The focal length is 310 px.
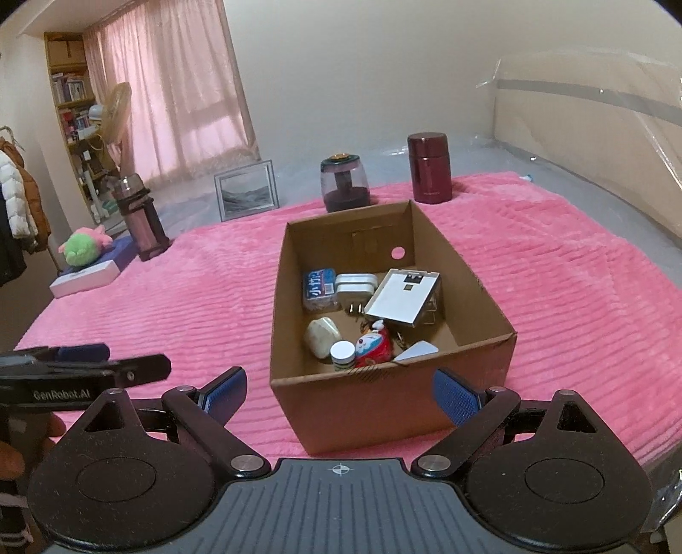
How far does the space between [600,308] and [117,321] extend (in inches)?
38.88

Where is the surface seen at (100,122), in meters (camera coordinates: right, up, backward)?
(-1.541, 1.137, -1.442)

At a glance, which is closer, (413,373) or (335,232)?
(413,373)

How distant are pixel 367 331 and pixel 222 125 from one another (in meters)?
2.212

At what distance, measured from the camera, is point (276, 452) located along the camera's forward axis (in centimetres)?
32.7

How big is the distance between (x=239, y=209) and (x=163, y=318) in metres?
0.536

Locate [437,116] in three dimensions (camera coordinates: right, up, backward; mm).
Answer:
(504, 894, -1366)

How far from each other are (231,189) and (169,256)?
315 millimetres

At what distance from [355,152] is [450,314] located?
4.215ft

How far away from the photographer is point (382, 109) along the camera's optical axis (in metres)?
1.354

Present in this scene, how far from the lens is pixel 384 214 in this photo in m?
0.518

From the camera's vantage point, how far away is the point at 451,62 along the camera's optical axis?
1196 mm

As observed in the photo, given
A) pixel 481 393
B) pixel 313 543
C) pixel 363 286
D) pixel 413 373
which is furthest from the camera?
pixel 363 286

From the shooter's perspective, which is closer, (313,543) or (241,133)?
(313,543)

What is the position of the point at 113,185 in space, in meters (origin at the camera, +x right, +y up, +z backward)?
(-1.804, 0.895, -2.036)

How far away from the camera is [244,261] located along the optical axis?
28.27 inches

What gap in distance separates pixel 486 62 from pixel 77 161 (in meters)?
2.660

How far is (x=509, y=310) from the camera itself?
0.435m

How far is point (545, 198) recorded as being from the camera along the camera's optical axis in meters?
0.709

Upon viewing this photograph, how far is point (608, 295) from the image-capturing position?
0.395 m

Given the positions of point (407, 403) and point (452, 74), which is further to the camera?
point (452, 74)

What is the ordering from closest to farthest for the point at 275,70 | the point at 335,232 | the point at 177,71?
the point at 335,232 < the point at 275,70 < the point at 177,71

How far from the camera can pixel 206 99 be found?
1.882 metres
